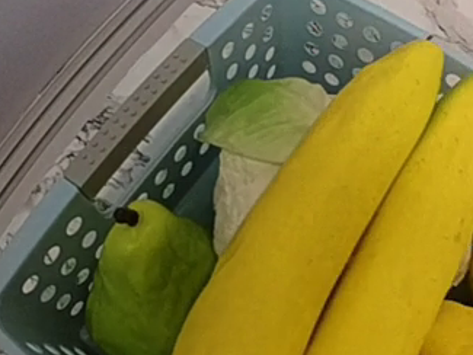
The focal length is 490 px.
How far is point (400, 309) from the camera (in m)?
0.104
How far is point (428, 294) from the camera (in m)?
0.108
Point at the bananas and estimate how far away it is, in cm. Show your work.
Position in the image: (355, 301)
Edge pixels: (233, 243), (422, 337)
Size in pixels = sqrt((422 - 233)**2 + (337 - 243)**2) = 211 px
Real size ~ 4.8 cm
Distance = focal length * real size / size in pixels = 490 * 4.8 / 211 = 11.1 cm
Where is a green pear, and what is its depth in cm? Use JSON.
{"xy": [143, 294], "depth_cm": 17.1}
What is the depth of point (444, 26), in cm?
30.4
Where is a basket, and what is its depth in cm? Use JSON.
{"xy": [303, 24], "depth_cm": 23.5}
